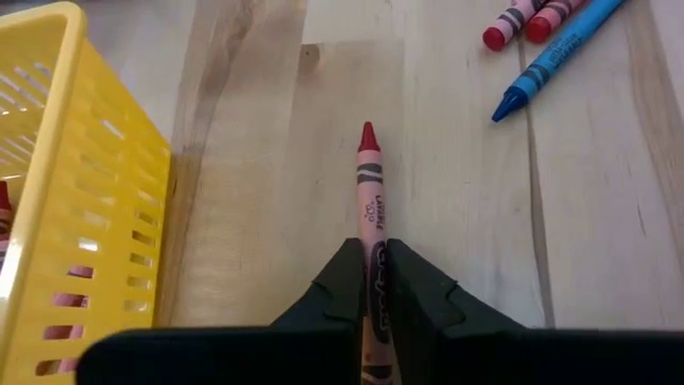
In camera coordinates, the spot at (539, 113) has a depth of 4 inches.
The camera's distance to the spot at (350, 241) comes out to 4 inches.
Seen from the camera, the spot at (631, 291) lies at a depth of 3 inches.
